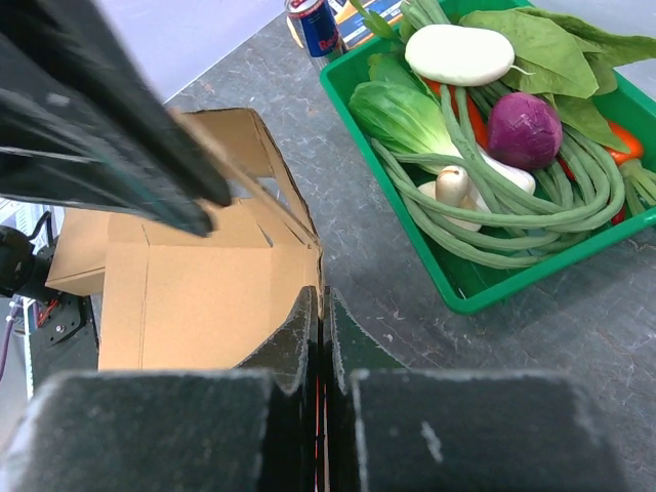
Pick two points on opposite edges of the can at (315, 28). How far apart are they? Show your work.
Real size ≈ 5.0 cm
Edges: (298, 37), (334, 19)
Apparent size = √((334 − 298)² + (37 − 19)²) = 40 px
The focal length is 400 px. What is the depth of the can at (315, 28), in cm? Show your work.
Depth = focal length × real size ÷ apparent size = 400 × 5.0 ÷ 40 = 50.0 cm
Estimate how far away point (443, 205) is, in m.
0.360
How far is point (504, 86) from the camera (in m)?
0.424
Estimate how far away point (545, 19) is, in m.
0.369
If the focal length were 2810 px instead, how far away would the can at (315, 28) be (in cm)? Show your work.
Depth = focal length × real size ÷ apparent size = 2810 × 5.0 ÷ 40 = 351.2 cm
